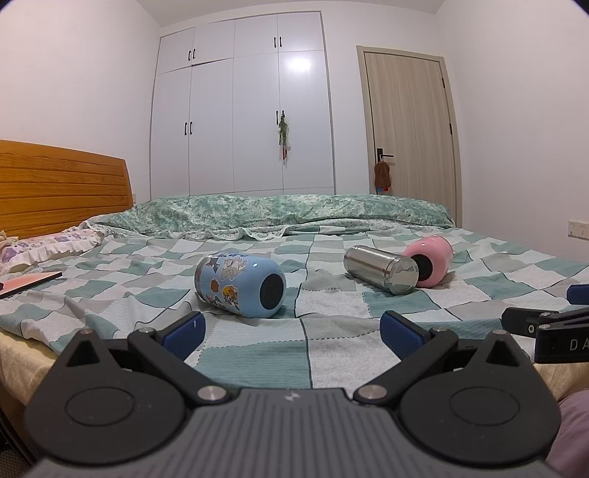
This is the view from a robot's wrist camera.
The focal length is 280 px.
What's the camera depth reading for the spot at pixel column 251, row 292? -> 0.32 metres
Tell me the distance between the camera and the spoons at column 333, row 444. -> not found
What is the distance between the bed at column 331, row 305 and the spot at pixel column 398, row 143, measured point to point? -> 2.23 metres
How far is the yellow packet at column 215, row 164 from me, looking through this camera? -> can't see any yellow packet
What distance is the spot at pixel column 388, row 228 from the camera at? -> 1.05 metres
